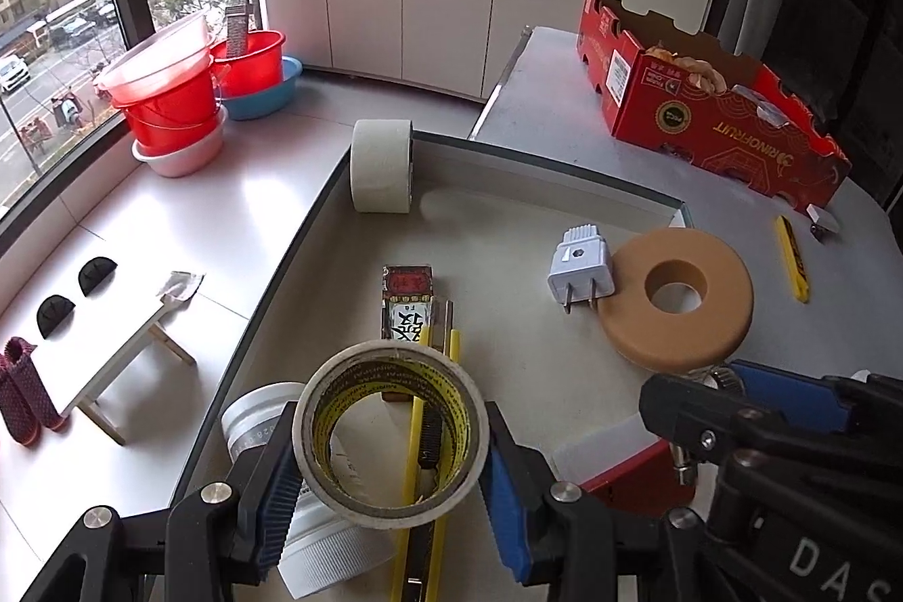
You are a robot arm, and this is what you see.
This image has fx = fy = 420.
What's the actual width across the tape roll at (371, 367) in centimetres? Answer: 4.6 centimeters
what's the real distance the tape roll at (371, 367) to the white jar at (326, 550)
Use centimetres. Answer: 5.6 centimeters
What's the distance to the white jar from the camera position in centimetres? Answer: 10.4 centimeters
